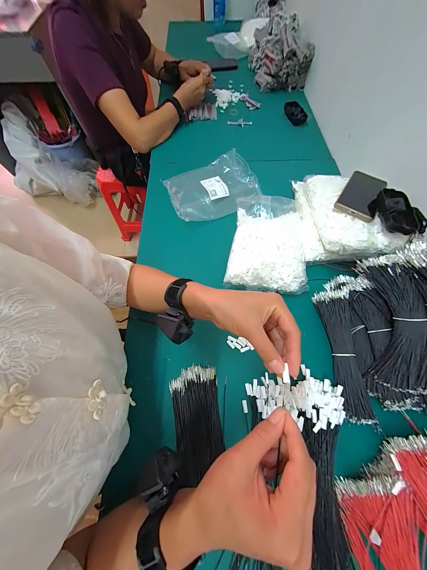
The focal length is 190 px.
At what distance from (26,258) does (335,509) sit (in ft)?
1.766

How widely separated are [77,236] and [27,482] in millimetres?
248

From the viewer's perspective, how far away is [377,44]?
755mm

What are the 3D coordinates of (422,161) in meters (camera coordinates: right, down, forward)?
(1.276, -0.751, 1.138)

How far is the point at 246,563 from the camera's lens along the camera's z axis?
0.872ft

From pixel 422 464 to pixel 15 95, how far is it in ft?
7.775

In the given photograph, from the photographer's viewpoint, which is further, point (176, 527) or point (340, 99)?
point (340, 99)

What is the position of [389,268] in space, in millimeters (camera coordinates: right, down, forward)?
(311, -29, 330)

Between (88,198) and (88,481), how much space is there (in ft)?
5.729

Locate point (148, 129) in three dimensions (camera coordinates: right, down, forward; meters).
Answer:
(-0.203, -0.485, 0.584)

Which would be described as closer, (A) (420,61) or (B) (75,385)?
(B) (75,385)

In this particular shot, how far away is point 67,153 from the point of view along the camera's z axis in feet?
4.505

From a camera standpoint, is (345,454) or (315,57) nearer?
(345,454)

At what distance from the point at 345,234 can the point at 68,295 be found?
485mm

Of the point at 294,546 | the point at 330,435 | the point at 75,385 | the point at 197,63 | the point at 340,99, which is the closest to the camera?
the point at 294,546

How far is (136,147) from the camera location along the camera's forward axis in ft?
2.050

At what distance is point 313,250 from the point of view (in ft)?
1.429

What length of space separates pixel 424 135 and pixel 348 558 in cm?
173.1

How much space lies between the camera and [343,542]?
0.898ft

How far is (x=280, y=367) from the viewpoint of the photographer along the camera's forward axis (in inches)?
7.79

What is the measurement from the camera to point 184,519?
163 millimetres

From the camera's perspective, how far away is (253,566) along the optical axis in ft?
0.875

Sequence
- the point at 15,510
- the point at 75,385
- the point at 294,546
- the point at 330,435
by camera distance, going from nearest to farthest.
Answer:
the point at 294,546 → the point at 15,510 → the point at 75,385 → the point at 330,435
